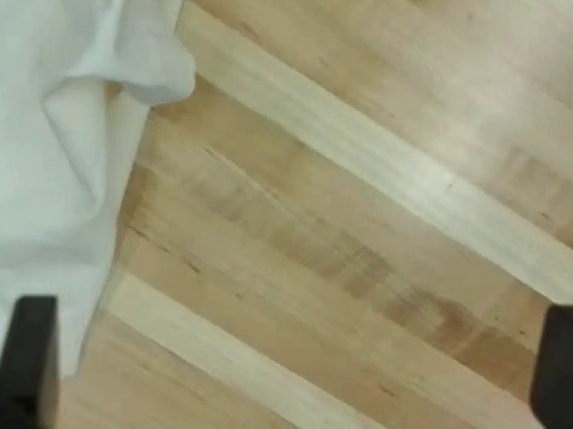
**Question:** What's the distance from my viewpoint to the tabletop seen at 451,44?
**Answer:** 42.0 cm, roughly.

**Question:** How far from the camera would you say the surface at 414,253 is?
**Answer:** Close to 45.3 cm.

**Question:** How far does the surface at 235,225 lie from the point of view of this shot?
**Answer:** About 44.3 cm.

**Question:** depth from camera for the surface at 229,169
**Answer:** About 43.3 cm.

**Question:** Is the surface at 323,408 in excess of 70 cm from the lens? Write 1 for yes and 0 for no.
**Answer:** 0

